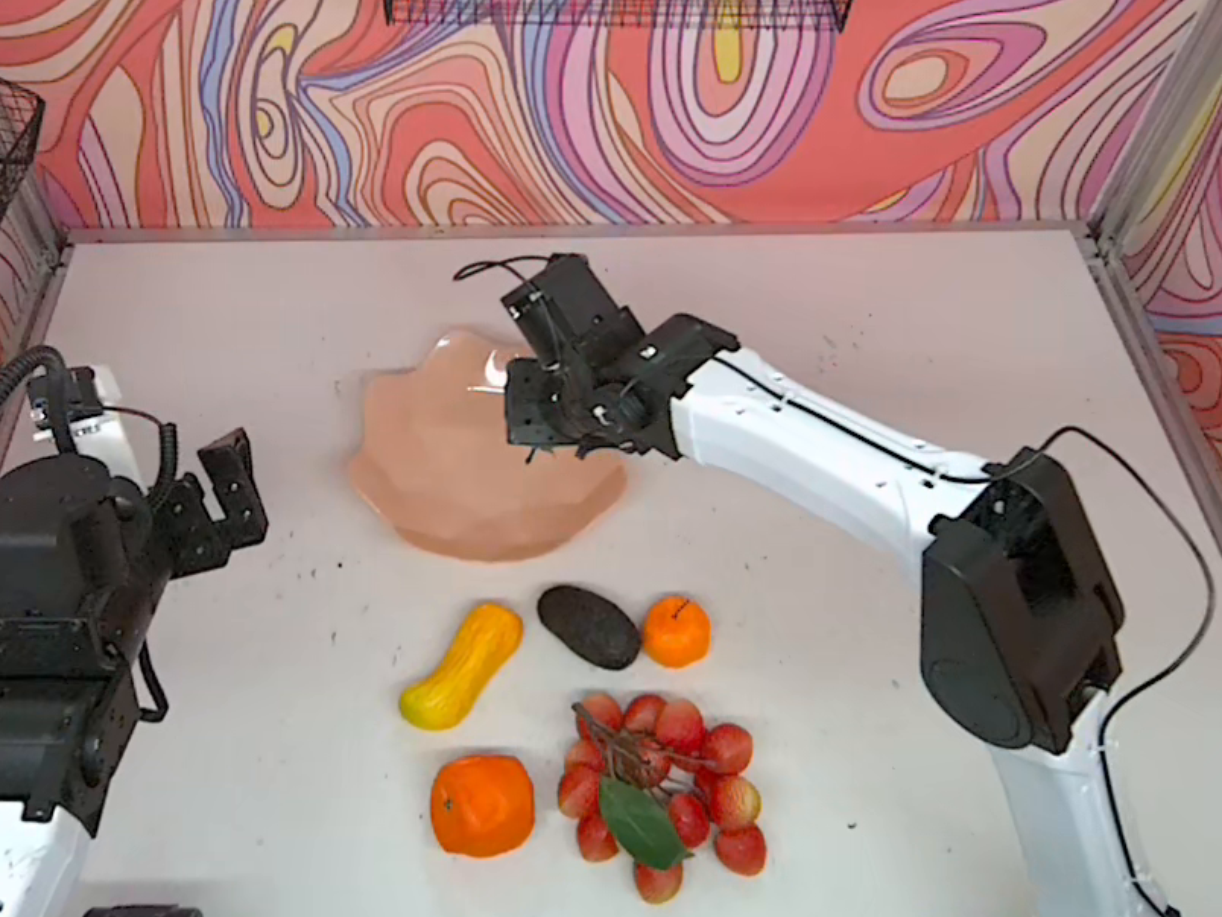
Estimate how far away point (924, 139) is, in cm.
119.6
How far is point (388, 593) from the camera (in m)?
0.954
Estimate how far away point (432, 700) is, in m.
0.861
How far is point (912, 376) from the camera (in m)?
1.111
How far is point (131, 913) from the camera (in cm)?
67.9
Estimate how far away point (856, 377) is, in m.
1.126
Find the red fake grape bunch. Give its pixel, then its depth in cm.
(646, 779), 81.6 cm
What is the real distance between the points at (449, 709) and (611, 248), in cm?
57.8
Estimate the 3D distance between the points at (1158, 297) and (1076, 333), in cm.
13.1
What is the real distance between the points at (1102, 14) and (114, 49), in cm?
97.3
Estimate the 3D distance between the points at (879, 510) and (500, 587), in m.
0.470
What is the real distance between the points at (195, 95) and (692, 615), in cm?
71.8
